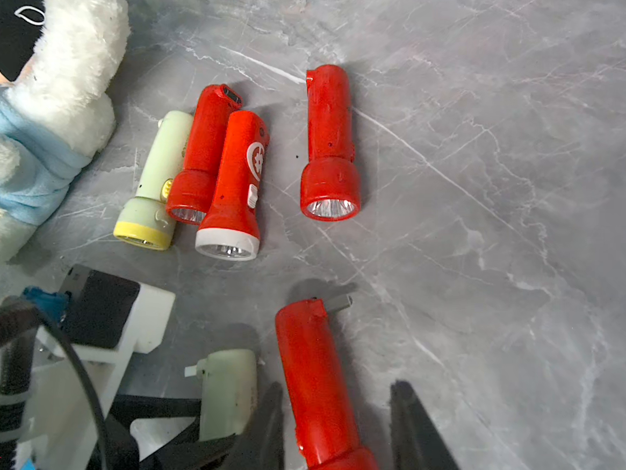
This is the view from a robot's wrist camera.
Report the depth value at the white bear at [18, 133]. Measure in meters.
Depth: 0.327 m.
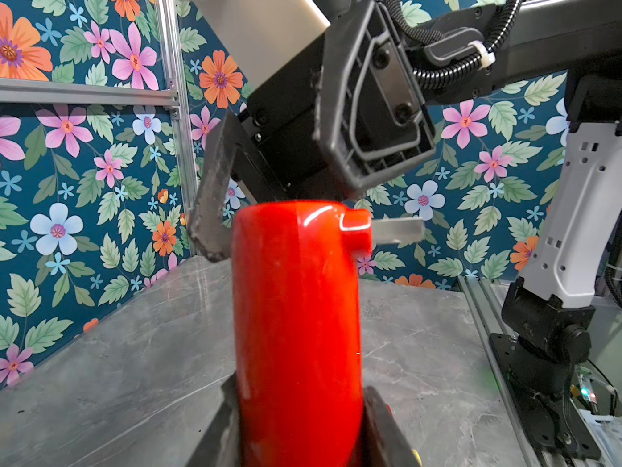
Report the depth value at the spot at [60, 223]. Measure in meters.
Depth: 0.529 m.
